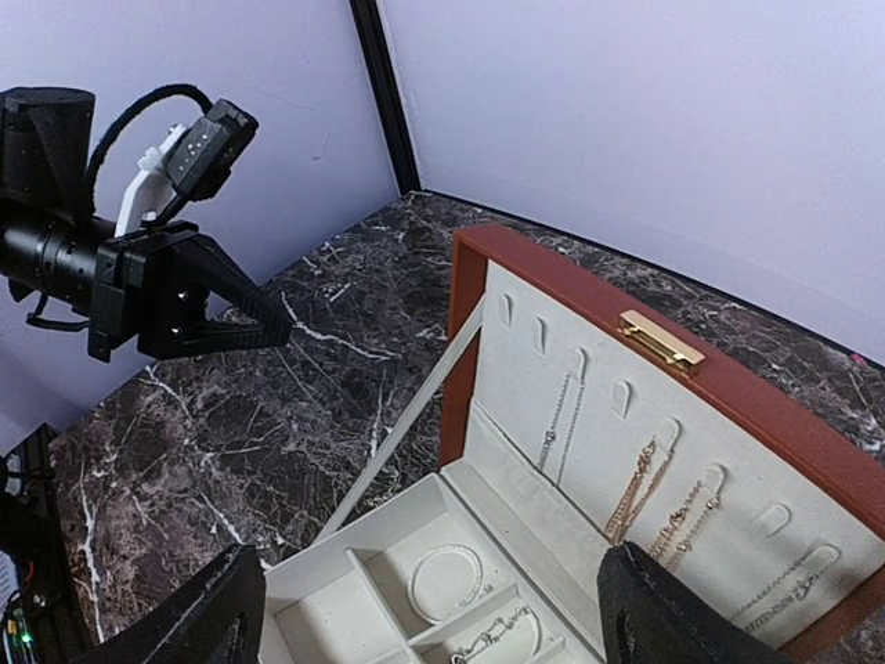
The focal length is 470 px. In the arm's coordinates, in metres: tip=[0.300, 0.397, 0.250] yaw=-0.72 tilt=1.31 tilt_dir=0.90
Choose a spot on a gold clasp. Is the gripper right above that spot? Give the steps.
Gold clasp: pixel (634, 325)
Where the gripper would land: below the image
Offset right in the image: about 0.067 m
Offset up in the image: about 0.078 m
Image right, in the arm's axes = (cos(yaw), sin(yaw)) = (cos(-0.72), sin(-0.72)) = (0.752, -0.659)
Image up, in the arm's axes = (-sin(yaw), cos(yaw)) = (0.659, 0.752)
Move = offset right * image right + offset up * image up = 0.067 * (0.752, -0.659) + 0.078 * (0.659, 0.752) = (0.102, 0.015) m
New position = tip + move = (0.300, 0.397) + (0.102, 0.015) = (0.402, 0.412) m
Distance to move = sqrt(0.102^2 + 0.015^2) = 0.103 m
Lined up (within 0.02 m)? 0.103 >= 0.02, so no
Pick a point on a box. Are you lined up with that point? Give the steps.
Box: pixel (600, 428)
Where the gripper would land: below the image
Offset right in the image: about 0.062 m
Offset up in the image: about 0.087 m
Image right, in the arm's axes = (cos(yaw), sin(yaw)) = (cos(-0.72), sin(-0.72)) = (0.752, -0.659)
Image up, in the arm's axes = (-sin(yaw), cos(yaw)) = (0.659, 0.752)
Move = offset right * image right + offset up * image up = 0.062 * (0.752, -0.659) + 0.087 * (0.659, 0.752) = (0.104, 0.025) m
New position = tip + move = (0.300, 0.397) + (0.104, 0.025) = (0.404, 0.422) m
Distance to move = sqrt(0.104^2 + 0.025^2) = 0.107 m
Lined up (within 0.02 m)? 0.107 >= 0.02, so no
